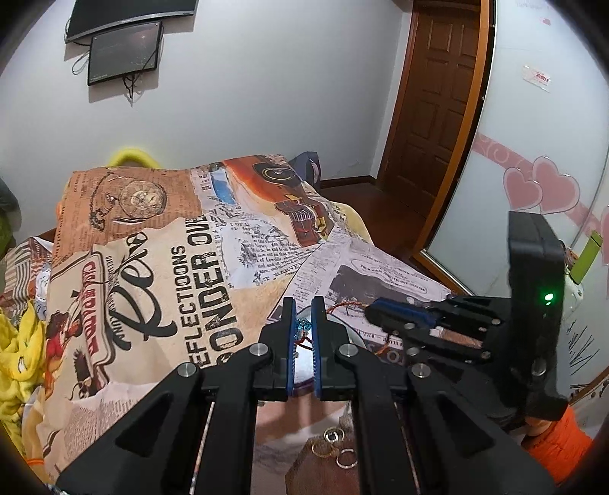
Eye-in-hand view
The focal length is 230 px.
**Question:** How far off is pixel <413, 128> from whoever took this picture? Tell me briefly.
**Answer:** 165.9 centimeters or so.

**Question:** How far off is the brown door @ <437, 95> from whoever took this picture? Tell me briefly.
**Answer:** 135.1 centimeters or so.

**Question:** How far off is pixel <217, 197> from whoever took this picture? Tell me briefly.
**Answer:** 61.9 centimeters or so.

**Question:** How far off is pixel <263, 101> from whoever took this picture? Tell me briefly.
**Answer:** 123.9 centimeters or so.

